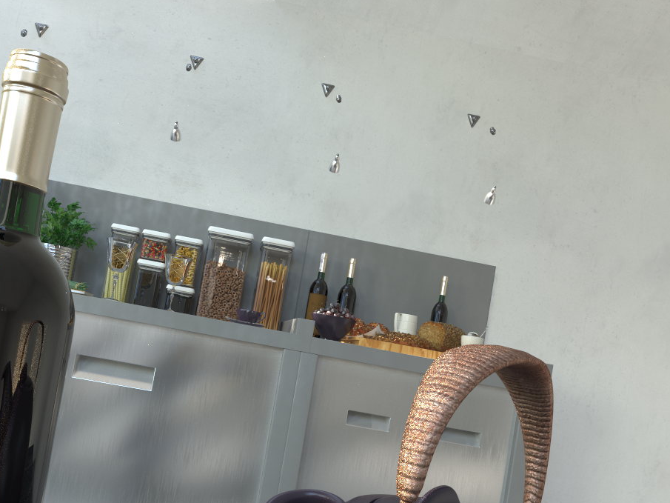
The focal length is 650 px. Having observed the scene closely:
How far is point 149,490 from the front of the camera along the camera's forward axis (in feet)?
6.04

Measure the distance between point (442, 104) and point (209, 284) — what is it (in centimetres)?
121

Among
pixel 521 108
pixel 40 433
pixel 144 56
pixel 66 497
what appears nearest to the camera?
pixel 40 433

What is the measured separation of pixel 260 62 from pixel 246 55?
2.3 inches

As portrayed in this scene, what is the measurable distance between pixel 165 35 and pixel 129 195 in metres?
0.65

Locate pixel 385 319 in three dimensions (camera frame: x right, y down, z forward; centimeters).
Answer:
(20, 27, 259)

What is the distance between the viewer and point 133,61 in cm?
255

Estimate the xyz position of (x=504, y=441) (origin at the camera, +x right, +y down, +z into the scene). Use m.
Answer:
(0.53, 0.60, 2.06)

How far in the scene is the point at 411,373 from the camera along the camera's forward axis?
6.66 feet

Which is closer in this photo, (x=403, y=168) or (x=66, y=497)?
(x=66, y=497)

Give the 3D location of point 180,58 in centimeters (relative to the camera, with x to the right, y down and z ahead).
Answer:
(-60, -75, 259)

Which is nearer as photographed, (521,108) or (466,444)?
(466,444)

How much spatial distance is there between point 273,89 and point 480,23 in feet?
2.85

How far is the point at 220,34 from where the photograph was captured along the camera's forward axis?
2631 mm

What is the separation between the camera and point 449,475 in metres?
2.01

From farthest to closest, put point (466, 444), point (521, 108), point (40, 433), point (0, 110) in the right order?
1. point (521, 108)
2. point (466, 444)
3. point (0, 110)
4. point (40, 433)

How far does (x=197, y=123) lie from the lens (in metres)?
2.57

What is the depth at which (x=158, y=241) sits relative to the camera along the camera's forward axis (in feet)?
7.67

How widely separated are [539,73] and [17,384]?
2.83m

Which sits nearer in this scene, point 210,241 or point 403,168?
point 210,241

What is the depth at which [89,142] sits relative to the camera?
8.14ft

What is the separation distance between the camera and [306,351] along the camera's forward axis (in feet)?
6.42

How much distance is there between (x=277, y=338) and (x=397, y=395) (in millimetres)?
416
